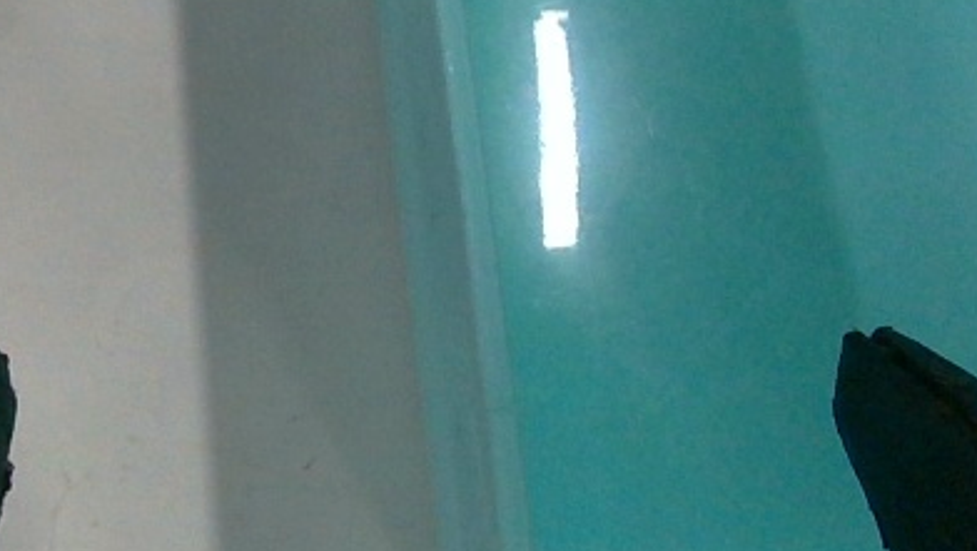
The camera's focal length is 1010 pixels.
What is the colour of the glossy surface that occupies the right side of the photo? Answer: The glossy surface is teal.
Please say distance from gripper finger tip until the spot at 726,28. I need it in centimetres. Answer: Approx. 16.1 cm.
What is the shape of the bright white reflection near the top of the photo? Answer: The reflection is a long, narrow rectangle.
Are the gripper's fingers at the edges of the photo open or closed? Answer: The gripper's fingers are open, with one at each side of the photo.
